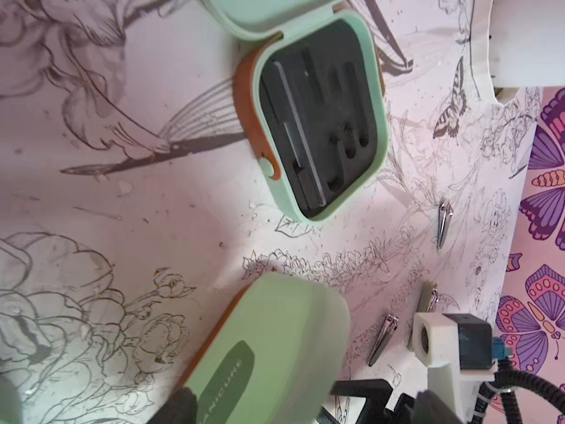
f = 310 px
Q1. how far behind point x=366, y=277, depth-wise, is the loose clipper at pixel x=444, y=218, in mm? Roughly is fine. Number only.
A1. 71

Q2. how far behind point x=211, y=301, depth-wise, is point x=451, y=112, in mm? Roughly is fine. Number only.
A2. 144

Q3. how far behind point x=156, y=143, depth-wise, is point x=234, y=317, in mm? Roughly is fine. Number only.
A3. 25

Q4. What distance is point x=409, y=78 from the camera at, in mm? Roughly is fine. Number only.
A4. 275

Q5. Between the loose clipper at pixel x=444, y=218 and point x=234, y=317, what's the distance, in mm? Roughly is fine. Number only.
A5. 284

